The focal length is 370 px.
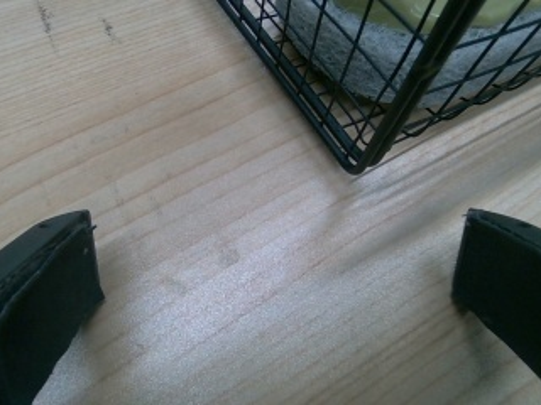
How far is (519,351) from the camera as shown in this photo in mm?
76

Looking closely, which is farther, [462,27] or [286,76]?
[286,76]

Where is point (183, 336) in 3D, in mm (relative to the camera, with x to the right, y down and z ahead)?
(-22, 34, 92)

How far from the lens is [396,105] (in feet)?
0.27

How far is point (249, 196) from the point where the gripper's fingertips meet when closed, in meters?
0.01

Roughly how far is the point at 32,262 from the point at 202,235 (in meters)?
0.05

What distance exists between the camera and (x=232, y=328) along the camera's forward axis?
0.307ft

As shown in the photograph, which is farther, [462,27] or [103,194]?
[103,194]

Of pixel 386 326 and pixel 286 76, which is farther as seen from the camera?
pixel 286 76

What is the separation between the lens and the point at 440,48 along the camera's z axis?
67 mm

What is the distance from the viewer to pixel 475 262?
0.273 ft

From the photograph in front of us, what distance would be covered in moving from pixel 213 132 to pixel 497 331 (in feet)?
0.30

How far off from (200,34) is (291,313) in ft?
0.35

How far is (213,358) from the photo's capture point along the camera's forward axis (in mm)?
90

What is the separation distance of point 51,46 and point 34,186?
0.06 m

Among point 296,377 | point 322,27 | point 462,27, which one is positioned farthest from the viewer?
point 322,27

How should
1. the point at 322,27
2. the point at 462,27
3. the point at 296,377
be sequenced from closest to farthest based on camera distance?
the point at 462,27 → the point at 296,377 → the point at 322,27

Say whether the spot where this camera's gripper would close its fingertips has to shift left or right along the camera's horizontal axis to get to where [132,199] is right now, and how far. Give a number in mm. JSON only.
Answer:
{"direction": "left", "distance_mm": 40}

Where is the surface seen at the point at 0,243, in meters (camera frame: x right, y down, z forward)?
(-0.077, 0.012, 0.097)

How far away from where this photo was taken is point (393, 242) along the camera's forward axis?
0.11 meters

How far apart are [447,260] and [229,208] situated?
63mm

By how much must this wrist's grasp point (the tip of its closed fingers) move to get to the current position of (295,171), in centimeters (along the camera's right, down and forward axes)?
(0.8, -1.7, 0.1)

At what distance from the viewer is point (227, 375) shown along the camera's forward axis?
0.291ft

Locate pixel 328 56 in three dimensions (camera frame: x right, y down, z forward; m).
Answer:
(0.018, -0.046, 0.116)

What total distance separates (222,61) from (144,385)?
108 mm

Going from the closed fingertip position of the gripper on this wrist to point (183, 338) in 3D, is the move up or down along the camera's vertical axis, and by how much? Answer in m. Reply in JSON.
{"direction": "down", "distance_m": 0.027}

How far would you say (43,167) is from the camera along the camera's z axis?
0.11 meters
